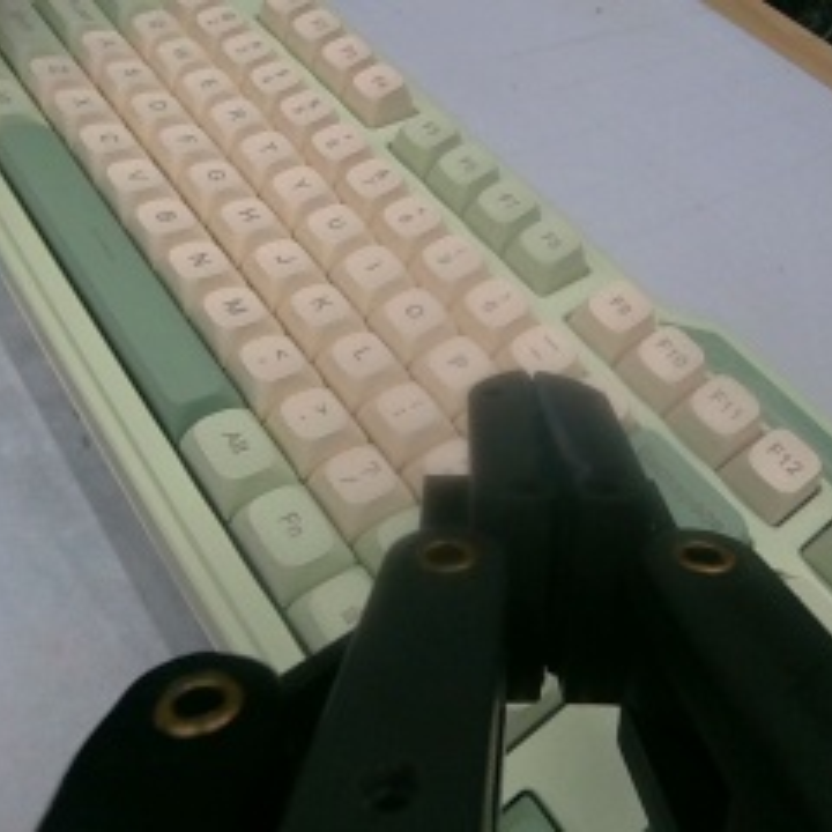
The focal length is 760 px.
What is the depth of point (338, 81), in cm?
24.6
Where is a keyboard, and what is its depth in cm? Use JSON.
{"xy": [286, 261], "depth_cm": 19.6}
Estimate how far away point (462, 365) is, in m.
0.185
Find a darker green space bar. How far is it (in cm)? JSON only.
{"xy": [182, 386], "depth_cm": 16.9}
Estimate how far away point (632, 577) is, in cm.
7.6
